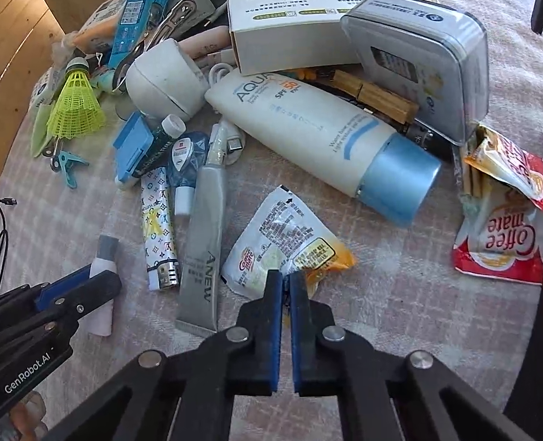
<question>Which object lies further away from the lens, the grey tube near column 202, row 238 or the sunscreen near column 322, row 136?</question>
<answer>The grey tube</answer>
<question>Now determine: the patterned lighter near column 157, row 229 or the snack packet near column 285, row 247, which is farther from the camera?</question>
<answer>The patterned lighter</answer>
<question>Could you check if the surface at column 448, row 209 is closer to the camera than 20 cm? Reply YES or NO.</question>
<answer>YES</answer>
<question>Please report the distance between the lens and the surface at column 81, row 279.</question>
<answer>16.5 cm</answer>
<question>how far apart the snack packet near column 285, row 247 and the surface at column 448, row 209</question>
<answer>8.7 cm</answer>
<question>What depth would a depth sensor at the camera report for the surface at column 280, row 74?</question>
<answer>15.7 cm</answer>
<question>Tell me which of the surface at column 381, row 346 and the surface at column 204, row 277 sits nearer to the lens.</question>
<answer>The surface at column 381, row 346</answer>
<question>how far away is the surface at column 399, row 325 from the camera in this shot</question>
<answer>12.4 cm</answer>
